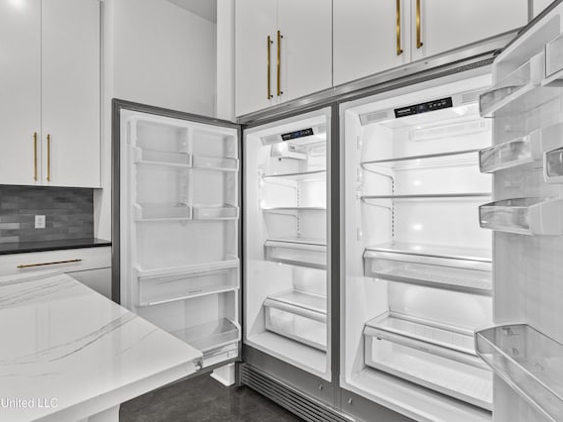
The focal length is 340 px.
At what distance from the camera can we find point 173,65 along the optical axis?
9.31 feet

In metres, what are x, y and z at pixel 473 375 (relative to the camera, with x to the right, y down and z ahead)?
(0.94, 0.81, 1.63)

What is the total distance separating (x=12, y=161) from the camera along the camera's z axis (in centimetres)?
228

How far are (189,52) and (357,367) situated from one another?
277 centimetres

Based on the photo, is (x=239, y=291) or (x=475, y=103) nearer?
(x=475, y=103)

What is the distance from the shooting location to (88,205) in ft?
9.39

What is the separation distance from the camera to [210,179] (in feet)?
7.10

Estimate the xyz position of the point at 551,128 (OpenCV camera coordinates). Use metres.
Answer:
(0.53, -0.16, 0.65)

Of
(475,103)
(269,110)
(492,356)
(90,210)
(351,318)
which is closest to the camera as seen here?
(492,356)

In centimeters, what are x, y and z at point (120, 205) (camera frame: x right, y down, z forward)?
(-86, -3, 182)

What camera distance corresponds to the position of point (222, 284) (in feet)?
7.31

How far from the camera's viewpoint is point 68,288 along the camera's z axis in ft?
4.02

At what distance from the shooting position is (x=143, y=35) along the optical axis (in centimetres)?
264

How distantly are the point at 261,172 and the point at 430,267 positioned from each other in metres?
1.27

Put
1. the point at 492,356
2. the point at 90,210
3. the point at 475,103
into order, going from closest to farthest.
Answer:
the point at 492,356, the point at 475,103, the point at 90,210

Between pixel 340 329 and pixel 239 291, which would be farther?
pixel 239 291

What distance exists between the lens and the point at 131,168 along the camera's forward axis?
1.82 meters

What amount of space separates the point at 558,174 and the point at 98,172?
2818mm

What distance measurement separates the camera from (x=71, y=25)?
2.49 metres

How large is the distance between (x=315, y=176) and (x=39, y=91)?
200cm

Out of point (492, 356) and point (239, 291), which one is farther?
point (239, 291)

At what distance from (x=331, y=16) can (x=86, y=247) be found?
6.83 ft

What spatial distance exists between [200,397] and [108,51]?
8.36ft
